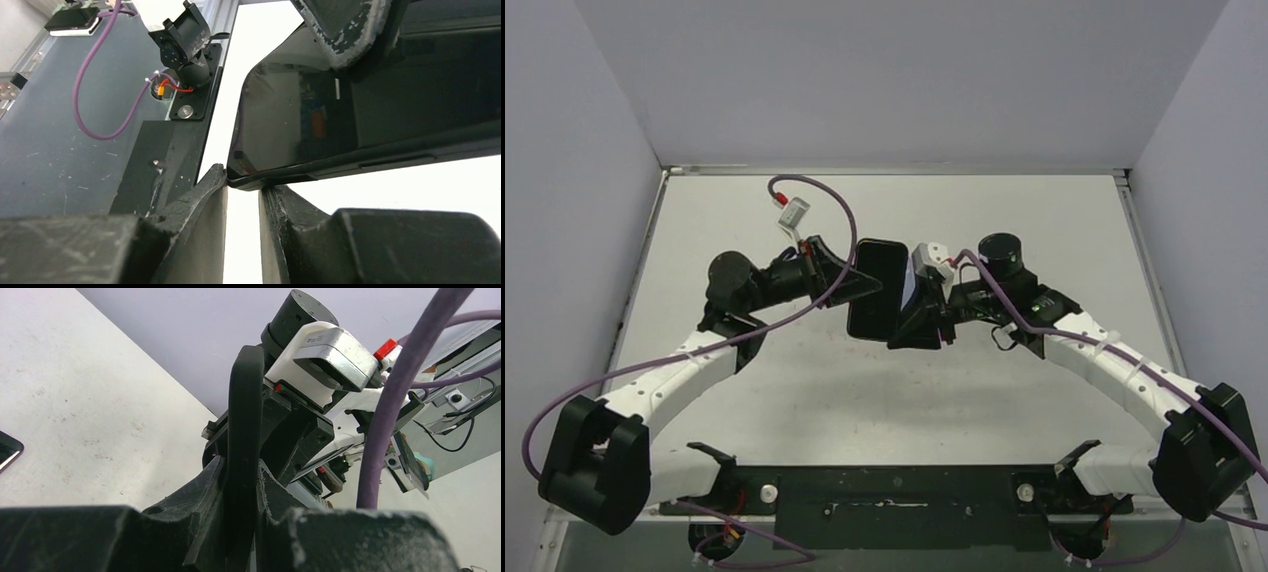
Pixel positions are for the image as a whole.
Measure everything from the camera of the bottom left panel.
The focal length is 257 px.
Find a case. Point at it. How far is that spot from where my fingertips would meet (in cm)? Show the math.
Where the fingertips would meet: pixel (240, 462), depth ≈ 14.9 cm
Case: pixel (243, 447), depth ≈ 9.1 cm
Ahead = object depth - fingertip depth = 9.1 - 14.9 = -5.8 cm
Right of the fingertips ≈ 0.3 cm
Down from the fingertips ≈ -1.2 cm
Straight-line distance = √(ahead² + right² + down²) = √((-5.8)² + 0.3² + (-1.2)²) = 5.9 cm
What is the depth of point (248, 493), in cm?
9.1
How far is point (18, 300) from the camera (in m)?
0.471
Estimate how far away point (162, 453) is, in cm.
53.4
